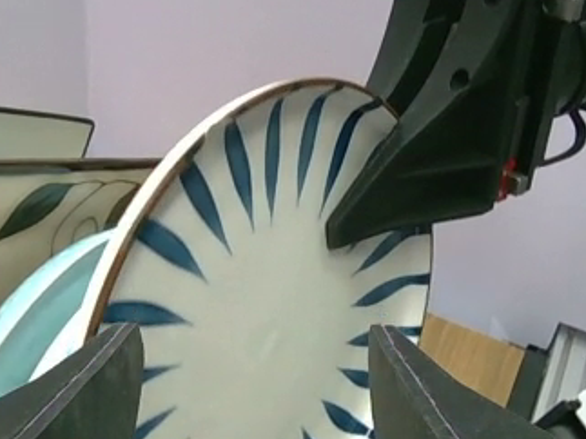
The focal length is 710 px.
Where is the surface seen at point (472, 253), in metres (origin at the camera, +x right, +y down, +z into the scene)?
(0.232, 0.044, 0.921)

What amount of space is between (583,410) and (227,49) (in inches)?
24.12

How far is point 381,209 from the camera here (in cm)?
28.8

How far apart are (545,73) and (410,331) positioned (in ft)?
0.438

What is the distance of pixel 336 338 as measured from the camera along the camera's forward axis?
1.022ft

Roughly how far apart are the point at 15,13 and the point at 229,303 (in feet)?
2.542

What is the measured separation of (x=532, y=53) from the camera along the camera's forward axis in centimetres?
28.7

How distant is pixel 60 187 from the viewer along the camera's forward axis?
311 millimetres

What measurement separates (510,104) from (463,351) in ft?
2.056

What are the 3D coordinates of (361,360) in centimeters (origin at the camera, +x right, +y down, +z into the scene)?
(3.2, 6.6, 33.0)

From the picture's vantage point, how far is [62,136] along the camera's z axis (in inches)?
16.87

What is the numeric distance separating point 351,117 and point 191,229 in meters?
0.081

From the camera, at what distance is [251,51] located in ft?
3.028

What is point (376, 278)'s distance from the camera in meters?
0.321

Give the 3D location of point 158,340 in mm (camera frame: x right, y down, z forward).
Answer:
(-44, 40, 231)

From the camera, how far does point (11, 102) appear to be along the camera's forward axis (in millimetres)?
942

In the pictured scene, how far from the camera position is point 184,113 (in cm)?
101.1

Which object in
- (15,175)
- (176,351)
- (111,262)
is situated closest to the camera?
(111,262)

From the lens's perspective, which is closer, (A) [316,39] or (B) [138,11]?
(A) [316,39]

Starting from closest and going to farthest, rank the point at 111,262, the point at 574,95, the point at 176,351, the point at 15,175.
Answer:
1. the point at 111,262
2. the point at 176,351
3. the point at 15,175
4. the point at 574,95

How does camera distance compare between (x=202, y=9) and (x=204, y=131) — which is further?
(x=202, y=9)

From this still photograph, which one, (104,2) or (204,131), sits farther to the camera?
(104,2)

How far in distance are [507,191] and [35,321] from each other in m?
0.206
